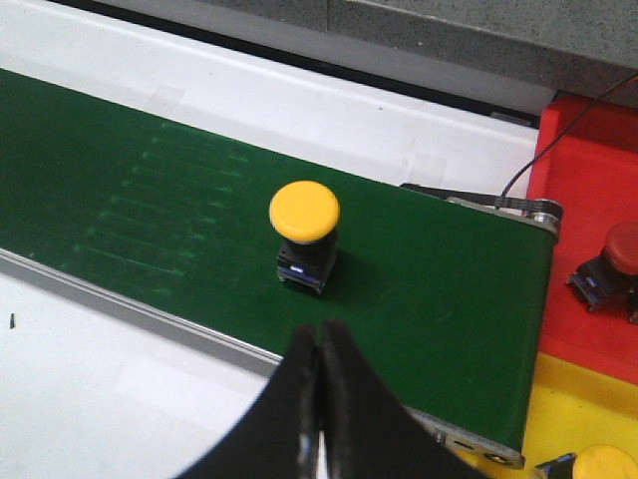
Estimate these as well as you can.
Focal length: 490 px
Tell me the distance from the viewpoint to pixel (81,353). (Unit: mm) 372 mm.
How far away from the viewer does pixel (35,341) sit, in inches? 15 in.
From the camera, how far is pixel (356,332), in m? 0.31 m.
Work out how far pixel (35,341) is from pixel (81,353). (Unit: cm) 4 cm.
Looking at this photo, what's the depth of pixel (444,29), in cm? 42 cm.
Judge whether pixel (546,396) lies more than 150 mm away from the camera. Yes.
